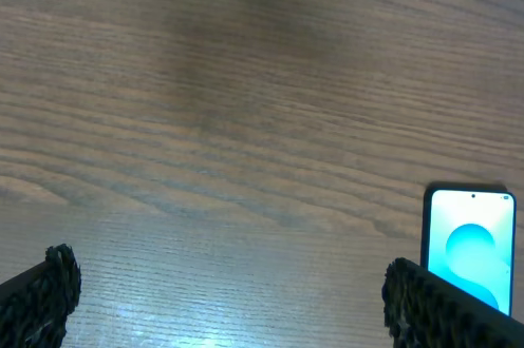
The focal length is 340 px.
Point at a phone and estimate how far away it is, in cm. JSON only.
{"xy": [469, 210], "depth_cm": 27.6}
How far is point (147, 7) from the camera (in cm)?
26.7
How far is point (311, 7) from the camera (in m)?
0.278
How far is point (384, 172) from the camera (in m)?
0.281
